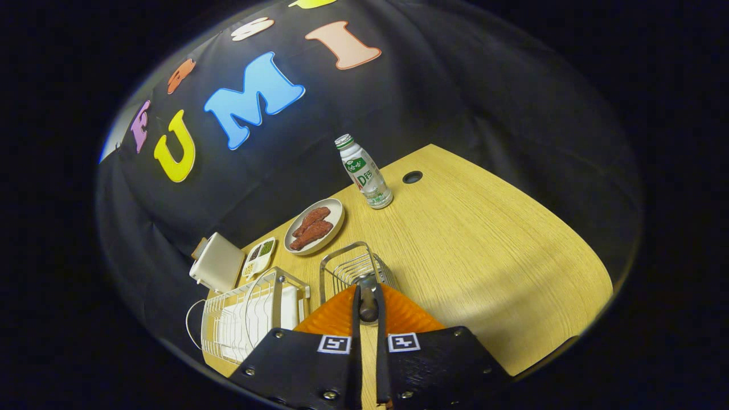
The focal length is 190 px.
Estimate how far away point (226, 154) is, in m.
0.481
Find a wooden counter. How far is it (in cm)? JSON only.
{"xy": [484, 244], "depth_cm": 21.9}
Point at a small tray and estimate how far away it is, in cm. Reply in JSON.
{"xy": [258, 255], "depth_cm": 51.1}
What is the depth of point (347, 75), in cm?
42.2
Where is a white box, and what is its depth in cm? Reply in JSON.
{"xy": [216, 262], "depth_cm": 43.4}
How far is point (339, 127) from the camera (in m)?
0.518
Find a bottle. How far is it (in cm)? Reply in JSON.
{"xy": [364, 172], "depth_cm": 35.6}
